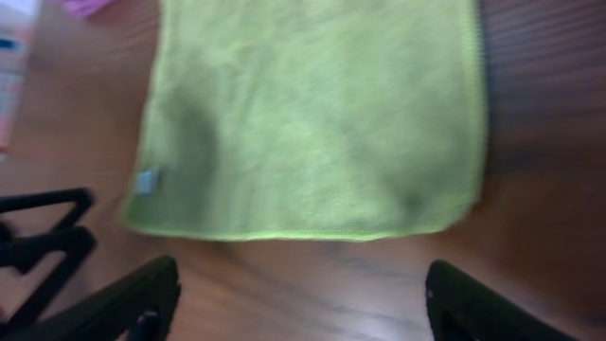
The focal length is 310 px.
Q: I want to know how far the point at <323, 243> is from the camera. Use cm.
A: 17.8 centimeters
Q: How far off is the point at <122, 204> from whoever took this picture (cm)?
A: 32.3 centimeters
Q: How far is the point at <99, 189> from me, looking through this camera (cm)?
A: 36.1 centimeters
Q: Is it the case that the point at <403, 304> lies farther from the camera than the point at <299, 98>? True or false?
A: False
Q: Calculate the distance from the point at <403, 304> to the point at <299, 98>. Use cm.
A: 13.5 centimeters
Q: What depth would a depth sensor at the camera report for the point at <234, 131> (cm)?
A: 23.6 centimeters
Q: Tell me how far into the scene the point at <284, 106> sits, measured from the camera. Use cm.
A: 21.1 centimeters
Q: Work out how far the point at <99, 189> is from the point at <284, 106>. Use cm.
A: 28.0 centimeters
